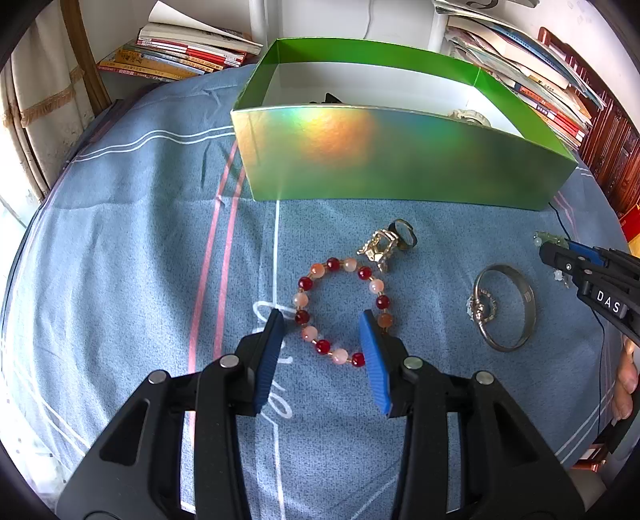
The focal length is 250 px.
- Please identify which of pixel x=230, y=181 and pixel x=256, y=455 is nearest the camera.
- Pixel x=256, y=455
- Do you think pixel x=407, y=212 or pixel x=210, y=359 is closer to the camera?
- Pixel x=210, y=359
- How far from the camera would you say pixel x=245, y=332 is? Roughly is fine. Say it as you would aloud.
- Thirteen centimetres
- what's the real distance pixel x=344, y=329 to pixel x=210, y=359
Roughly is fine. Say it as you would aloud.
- Eight centimetres
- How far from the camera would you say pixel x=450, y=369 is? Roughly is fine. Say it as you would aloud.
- Eleven centimetres
